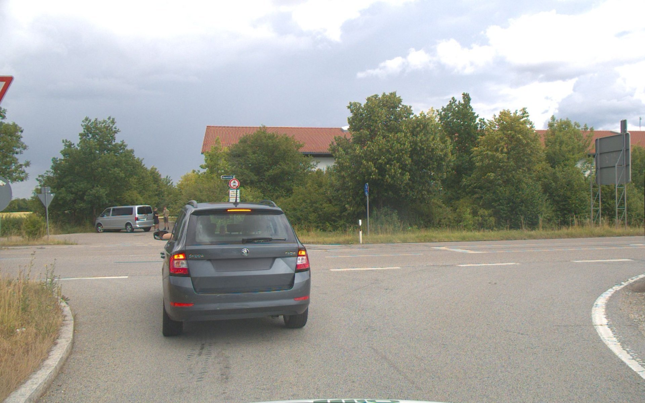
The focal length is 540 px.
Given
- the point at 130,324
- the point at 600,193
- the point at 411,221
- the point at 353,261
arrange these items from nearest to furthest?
1. the point at 130,324
2. the point at 353,261
3. the point at 600,193
4. the point at 411,221

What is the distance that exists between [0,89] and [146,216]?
3429 cm

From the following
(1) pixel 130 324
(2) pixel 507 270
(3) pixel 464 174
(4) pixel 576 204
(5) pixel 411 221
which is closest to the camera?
(1) pixel 130 324

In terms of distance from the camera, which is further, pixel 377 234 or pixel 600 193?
pixel 600 193

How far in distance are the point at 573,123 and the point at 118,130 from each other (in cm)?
3731

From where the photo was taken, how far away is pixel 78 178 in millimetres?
43863

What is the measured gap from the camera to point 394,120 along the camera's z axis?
33.7 metres

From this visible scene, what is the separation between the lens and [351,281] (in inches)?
409

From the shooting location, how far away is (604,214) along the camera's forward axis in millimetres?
34720

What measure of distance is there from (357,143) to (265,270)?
28.3 meters

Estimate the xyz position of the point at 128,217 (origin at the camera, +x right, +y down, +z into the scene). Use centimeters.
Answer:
(-1505, 137, 4095)

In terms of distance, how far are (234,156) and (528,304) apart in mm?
33637

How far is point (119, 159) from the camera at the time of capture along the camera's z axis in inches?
1750

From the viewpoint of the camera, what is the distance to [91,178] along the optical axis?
46142mm

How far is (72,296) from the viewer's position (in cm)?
883

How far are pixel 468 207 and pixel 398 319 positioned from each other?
29046 mm

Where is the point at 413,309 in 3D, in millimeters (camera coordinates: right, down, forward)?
(1196, 1475, 7549)

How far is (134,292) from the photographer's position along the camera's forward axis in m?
9.32

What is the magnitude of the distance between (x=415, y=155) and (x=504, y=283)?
22760 millimetres

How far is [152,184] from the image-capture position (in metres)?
71.0

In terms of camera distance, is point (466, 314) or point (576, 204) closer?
point (466, 314)

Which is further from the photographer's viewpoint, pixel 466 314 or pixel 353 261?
pixel 353 261

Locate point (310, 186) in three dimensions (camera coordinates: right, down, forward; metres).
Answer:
(-1.18, -0.78, 36.60)
